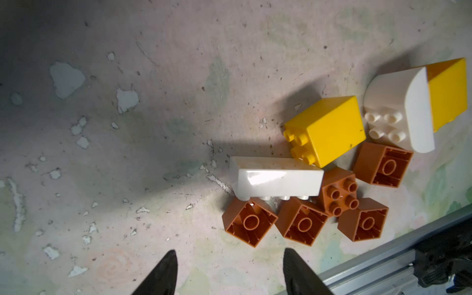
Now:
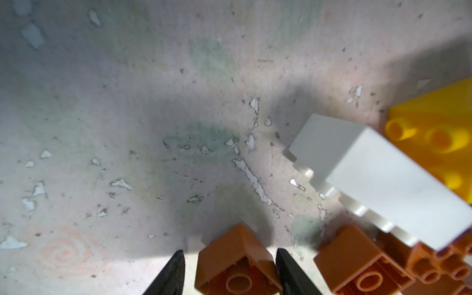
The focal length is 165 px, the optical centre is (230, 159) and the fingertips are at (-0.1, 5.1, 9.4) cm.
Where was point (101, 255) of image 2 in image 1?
[137, 262]
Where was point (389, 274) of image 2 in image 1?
[316, 216]
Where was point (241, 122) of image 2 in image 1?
[205, 154]
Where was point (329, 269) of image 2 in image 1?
[281, 224]
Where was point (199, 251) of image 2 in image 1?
[201, 241]
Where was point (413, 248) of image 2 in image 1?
[323, 197]
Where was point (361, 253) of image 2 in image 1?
[293, 208]
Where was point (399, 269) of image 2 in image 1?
[317, 212]
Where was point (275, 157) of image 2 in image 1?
[230, 168]
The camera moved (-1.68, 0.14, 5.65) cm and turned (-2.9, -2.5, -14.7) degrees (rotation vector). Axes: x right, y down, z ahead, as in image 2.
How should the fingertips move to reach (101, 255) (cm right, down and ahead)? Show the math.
Match in image 1: (137, 262)
Lens distortion: small, but non-square pixels can throw off triangulation
Estimated depth ≈ 10.0 cm
Right of the camera ≈ -7.8 cm
Down from the camera ≈ 5.4 cm
Offset = (right, down, depth) − fingertips = (-7.8, 5.4, 10.0) − (-0.1, 5.1, 9.4) = (-7.7, 0.3, 0.6) cm
Is that point where the fingertips would close? no
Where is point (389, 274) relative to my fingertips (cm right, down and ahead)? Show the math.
Match in image 1: (316, 216)
Lens distortion: small
With the camera's turn undone = (316, 216) rotated by (2.9, 2.5, 14.7) degrees = (307, 229)
Shift in x = 307 − 389 = -82 px
Pixels from centre = 307 − 230 = 77 px
Depth = (focal length × move right − pixels from centre × move ahead) ÷ shift = (165 × (-1.68) − 77 × 5.65) ÷ (-82) = (-277.2 − 435.05) ÷ (-82) = -712.25 ÷ (-82) = 8.7 cm
Right of the camera ≈ 8.4 cm
Down from the camera ≈ 5.6 cm
Offset = (right, down, depth) − fingertips = (8.4, 5.6, 8.7) − (-0.1, 5.1, 9.4) = (8.5, 0.5, -0.7) cm
Is that point where the fingertips would close? no
